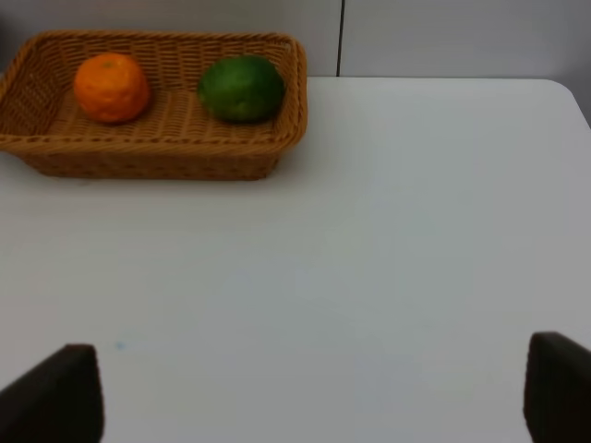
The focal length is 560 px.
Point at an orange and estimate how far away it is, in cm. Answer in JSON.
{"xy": [112, 89], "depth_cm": 55.6}
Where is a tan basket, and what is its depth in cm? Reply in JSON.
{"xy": [175, 142], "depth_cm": 48.6}
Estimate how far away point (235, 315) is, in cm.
44.2
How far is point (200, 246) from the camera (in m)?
0.49
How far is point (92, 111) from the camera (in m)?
0.57
